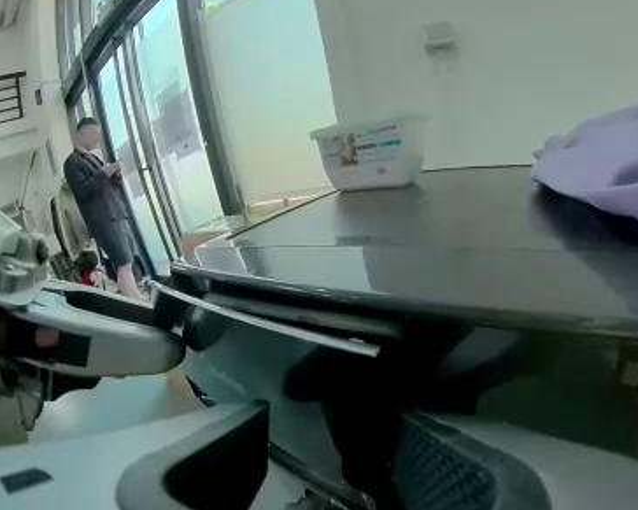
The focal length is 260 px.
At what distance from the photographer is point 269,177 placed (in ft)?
4.84

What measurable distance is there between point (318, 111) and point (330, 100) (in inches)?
3.09

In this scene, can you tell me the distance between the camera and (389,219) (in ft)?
0.51

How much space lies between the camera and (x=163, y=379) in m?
1.20

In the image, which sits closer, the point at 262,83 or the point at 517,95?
the point at 517,95

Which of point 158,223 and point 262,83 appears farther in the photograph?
point 158,223

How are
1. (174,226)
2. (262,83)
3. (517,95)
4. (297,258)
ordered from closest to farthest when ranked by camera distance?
(297,258) < (517,95) < (262,83) < (174,226)

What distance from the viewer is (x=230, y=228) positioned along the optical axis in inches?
47.69

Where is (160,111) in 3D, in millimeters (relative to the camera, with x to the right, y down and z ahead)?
(-1187, -1087, 1711)

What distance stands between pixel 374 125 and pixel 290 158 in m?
1.12

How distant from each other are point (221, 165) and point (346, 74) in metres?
1.04

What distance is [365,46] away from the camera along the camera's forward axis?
72.8 centimetres

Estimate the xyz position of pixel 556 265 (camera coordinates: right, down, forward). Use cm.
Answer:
(9.3, 0.2, 8.1)

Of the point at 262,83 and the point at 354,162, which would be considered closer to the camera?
the point at 354,162

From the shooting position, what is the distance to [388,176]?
1.086 ft

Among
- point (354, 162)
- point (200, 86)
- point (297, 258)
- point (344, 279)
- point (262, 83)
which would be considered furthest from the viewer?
point (200, 86)

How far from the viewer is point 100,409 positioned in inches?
39.96

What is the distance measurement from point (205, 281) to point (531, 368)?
0.15 m

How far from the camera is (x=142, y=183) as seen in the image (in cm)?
207.3

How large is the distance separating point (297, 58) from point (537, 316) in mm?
1441

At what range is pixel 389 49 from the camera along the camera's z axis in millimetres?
701

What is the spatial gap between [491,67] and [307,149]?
88.1 centimetres

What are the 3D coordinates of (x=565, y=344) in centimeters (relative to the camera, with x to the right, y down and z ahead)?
(7.3, 2.5, 5.7)
